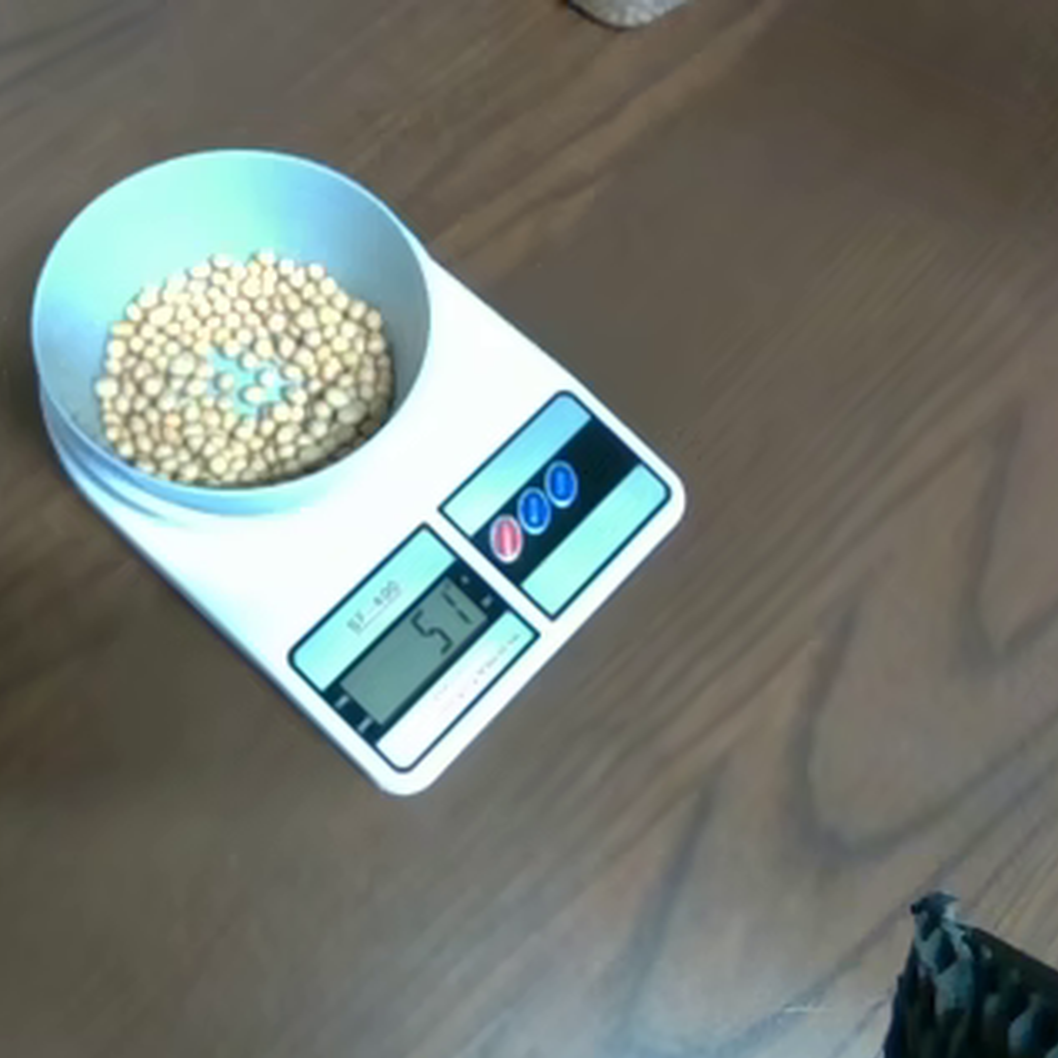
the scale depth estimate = 36.6 centimetres.
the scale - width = 20.7 centimetres.
